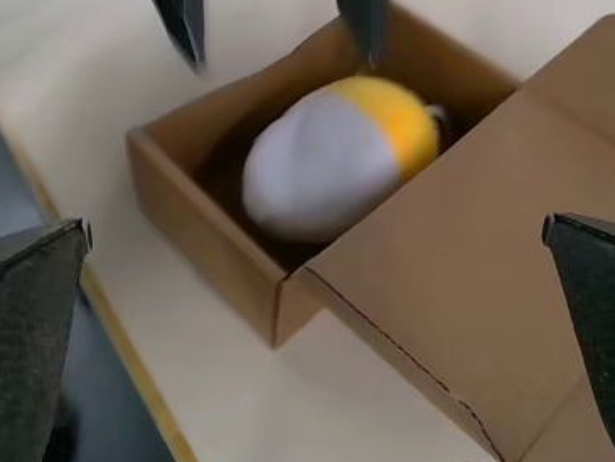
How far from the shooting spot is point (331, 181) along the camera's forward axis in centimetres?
26.0

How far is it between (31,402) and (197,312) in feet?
0.649

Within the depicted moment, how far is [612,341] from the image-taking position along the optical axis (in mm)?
87

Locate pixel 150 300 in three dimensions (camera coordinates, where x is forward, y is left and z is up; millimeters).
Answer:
(282, 66, -29)

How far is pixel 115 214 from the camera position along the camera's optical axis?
307mm

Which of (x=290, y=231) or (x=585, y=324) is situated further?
(x=290, y=231)

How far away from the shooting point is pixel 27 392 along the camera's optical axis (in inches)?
3.15

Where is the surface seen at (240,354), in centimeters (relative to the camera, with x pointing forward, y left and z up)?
(26.8, 2.7, -4.9)

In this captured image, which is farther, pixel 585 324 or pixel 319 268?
pixel 319 268

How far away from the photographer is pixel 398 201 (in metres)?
0.243

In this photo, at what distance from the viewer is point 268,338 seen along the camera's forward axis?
264mm

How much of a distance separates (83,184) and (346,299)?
6.42 inches

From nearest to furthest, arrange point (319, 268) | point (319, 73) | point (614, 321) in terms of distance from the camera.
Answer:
point (614, 321) → point (319, 268) → point (319, 73)

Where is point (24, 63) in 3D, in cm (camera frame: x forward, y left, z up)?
(36.7, 16.1, 9.5)

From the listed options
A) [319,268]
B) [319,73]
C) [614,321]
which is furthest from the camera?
[319,73]

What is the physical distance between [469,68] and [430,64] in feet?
0.064

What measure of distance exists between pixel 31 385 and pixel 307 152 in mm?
192

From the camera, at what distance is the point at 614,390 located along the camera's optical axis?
0.284 feet

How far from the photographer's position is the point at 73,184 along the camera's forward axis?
1.042ft

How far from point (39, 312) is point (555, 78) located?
0.258 meters

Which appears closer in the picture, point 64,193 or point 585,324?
point 585,324

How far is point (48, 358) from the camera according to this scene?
88 mm

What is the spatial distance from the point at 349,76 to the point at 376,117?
61mm
